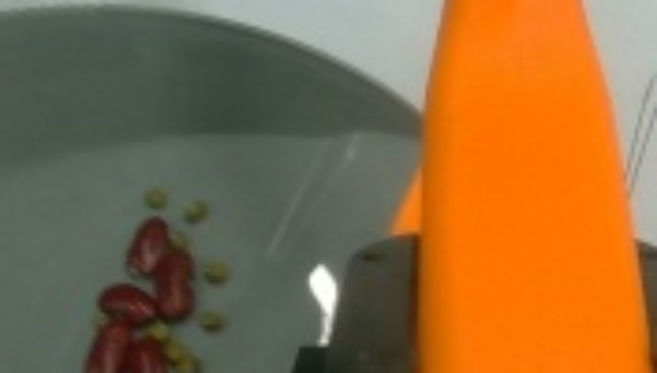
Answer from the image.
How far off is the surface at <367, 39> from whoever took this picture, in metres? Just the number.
0.239

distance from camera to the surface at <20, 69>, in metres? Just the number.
0.215

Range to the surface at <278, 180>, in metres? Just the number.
0.211

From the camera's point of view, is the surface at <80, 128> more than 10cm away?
yes

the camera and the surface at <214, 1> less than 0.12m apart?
no

